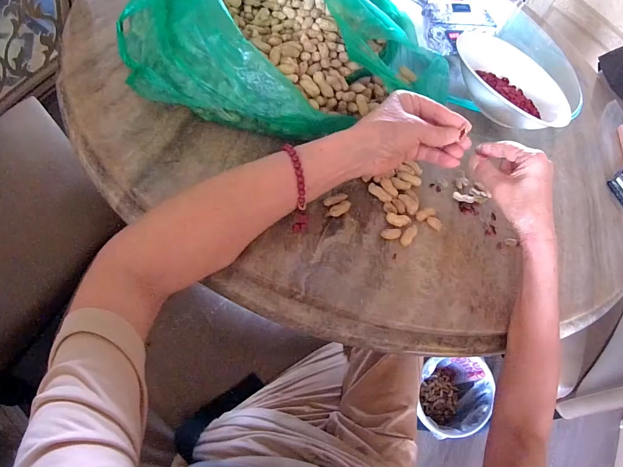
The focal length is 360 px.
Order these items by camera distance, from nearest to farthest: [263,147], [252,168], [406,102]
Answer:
[252,168]
[406,102]
[263,147]

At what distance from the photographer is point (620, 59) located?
0.915m

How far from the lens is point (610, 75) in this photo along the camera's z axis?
3.146 feet

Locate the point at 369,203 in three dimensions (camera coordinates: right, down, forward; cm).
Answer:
(6.0, -3.1, 37.1)

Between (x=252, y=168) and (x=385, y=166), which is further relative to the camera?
(x=385, y=166)

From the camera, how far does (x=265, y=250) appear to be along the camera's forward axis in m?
0.323

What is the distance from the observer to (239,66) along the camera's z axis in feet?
1.019

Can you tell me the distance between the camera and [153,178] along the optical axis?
33.1cm

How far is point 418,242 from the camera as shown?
0.360 metres

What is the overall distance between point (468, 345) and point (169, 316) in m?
0.452

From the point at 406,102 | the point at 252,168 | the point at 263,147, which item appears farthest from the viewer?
the point at 263,147

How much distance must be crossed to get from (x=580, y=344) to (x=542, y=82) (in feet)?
2.092

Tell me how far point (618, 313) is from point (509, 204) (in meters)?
0.838

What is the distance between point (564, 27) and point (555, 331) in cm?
251.1

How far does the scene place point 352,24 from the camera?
0.357 meters

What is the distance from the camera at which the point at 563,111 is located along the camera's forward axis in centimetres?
42.1

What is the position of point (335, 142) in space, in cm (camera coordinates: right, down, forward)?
(1.9, -7.6, 29.6)

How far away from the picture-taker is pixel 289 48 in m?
0.363

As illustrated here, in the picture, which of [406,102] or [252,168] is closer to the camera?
[252,168]

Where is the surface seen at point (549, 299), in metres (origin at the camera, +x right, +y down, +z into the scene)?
(0.225, 0.069, 0.290)

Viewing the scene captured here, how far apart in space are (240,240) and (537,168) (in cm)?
27.8

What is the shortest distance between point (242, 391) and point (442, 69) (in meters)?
0.561
